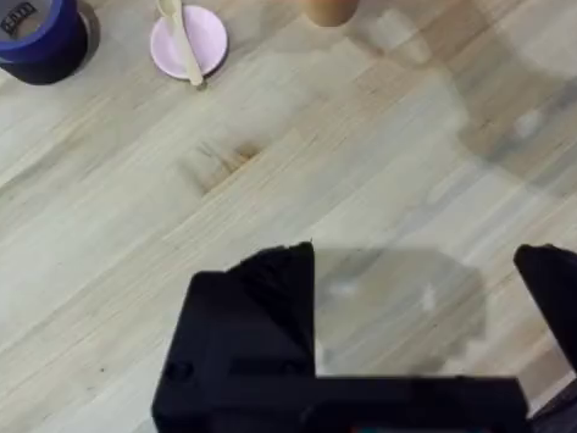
depth from camera for the point at [59, 133]
a. 0.47 m
b. 0.27 m
a.
Find the real distance, not the image one, between the point at [115, 249] and the point at [59, 133].
a. 0.04 m
b. 0.07 m
c. 0.14 m
c.
Give the depth of the point at [526, 160] relative to the camera.
a. 0.43 m
b. 0.24 m
a.
The point at [439, 138] is how far from the camera?
a. 0.95 m
b. 0.44 m
c. 0.09 m
d. 0.20 m
b.
Say the depth of the point at [211, 27].
a. 0.23 m
b. 0.47 m
c. 0.93 m
b.
Guess how far the point at [326, 173] is from the lens.
a. 0.25 m
b. 0.80 m
c. 0.44 m
d. 0.14 m
c.
